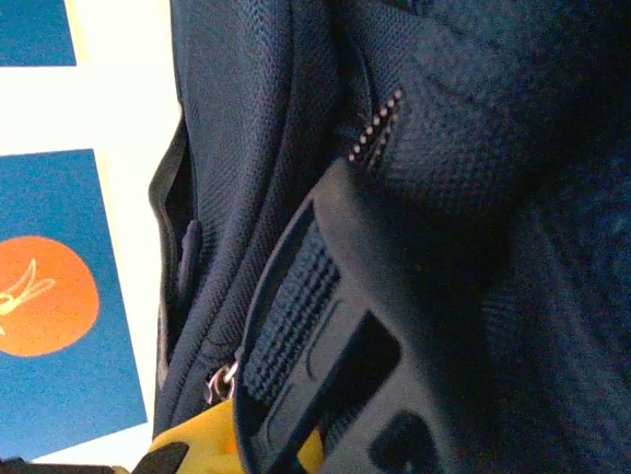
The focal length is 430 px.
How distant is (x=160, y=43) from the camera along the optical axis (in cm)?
61.2

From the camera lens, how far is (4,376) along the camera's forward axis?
56.9 centimetres

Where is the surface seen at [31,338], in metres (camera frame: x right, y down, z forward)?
(-0.383, 0.137, 0.578)

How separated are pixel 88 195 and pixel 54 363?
0.779ft

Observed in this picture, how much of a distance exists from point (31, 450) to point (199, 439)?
69.6 cm

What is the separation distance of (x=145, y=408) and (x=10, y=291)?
0.823 ft

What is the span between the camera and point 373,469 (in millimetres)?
53

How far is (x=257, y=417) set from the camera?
0.232 ft

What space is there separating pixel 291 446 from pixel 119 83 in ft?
2.11

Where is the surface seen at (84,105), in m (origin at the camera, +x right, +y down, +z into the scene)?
(-0.311, -0.177, 0.582)

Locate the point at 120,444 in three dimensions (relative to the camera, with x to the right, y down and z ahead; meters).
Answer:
(-0.290, 0.310, 0.636)

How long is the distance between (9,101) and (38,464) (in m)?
0.55

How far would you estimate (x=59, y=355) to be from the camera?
594 mm

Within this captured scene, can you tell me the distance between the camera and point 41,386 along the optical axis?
0.59 metres

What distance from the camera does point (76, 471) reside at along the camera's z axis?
0.15 metres

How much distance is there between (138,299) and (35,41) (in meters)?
0.36

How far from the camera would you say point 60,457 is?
605 millimetres

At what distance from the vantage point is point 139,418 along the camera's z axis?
2.114 ft
